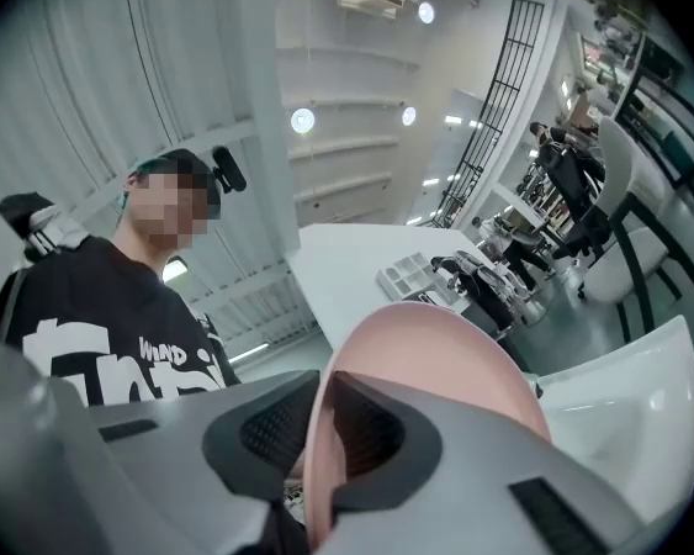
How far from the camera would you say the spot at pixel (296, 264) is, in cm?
Roughly 210.2 centimeters from the viewpoint.
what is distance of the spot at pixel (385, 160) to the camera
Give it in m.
I'd estimate 5.661 meters.
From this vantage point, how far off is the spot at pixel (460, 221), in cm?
Its depth is about 521.3 centimeters.
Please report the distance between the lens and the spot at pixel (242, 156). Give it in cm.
125.6 centimeters from the camera.
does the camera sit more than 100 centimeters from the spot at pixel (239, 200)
yes
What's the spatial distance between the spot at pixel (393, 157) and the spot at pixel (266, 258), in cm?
I'd say 574.0 centimeters.
